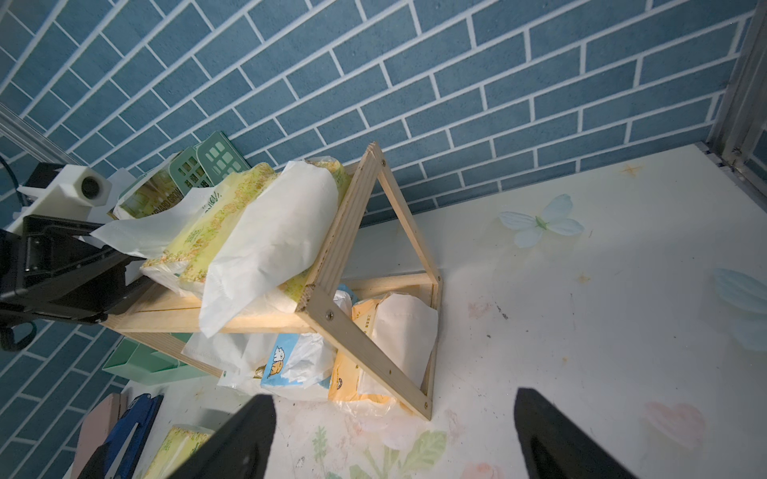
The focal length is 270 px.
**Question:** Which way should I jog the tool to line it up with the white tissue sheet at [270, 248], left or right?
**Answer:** left

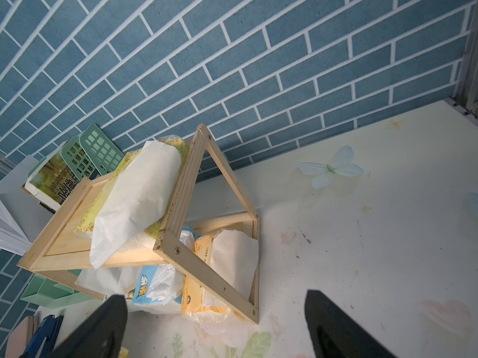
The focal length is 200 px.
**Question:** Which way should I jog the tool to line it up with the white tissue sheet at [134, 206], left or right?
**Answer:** left

